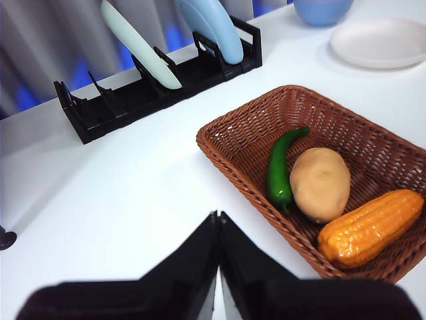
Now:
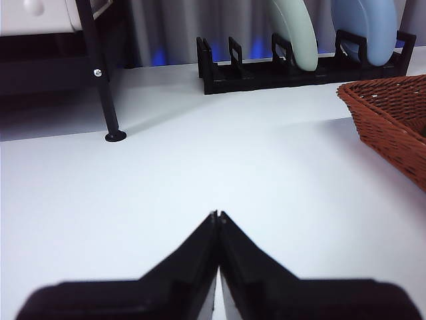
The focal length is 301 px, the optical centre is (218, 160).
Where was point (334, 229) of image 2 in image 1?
hidden
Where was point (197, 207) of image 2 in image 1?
hidden
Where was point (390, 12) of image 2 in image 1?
[228, 22]
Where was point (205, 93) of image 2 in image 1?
[83, 142]
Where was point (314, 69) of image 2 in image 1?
[180, 86]
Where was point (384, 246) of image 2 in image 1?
hidden
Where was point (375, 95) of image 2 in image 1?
[230, 127]
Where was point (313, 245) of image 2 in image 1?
hidden
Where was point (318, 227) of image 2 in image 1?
hidden
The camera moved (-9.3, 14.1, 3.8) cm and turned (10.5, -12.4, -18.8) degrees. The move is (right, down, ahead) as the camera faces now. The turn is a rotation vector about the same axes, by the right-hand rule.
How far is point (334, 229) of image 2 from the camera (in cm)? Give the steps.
Same point in image 1: hidden, so can't triangulate
Depth by eye ≈ 27.4 cm
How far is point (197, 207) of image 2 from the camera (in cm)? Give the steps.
Same point in image 1: hidden, so can't triangulate
Depth by eye ≈ 30.3 cm
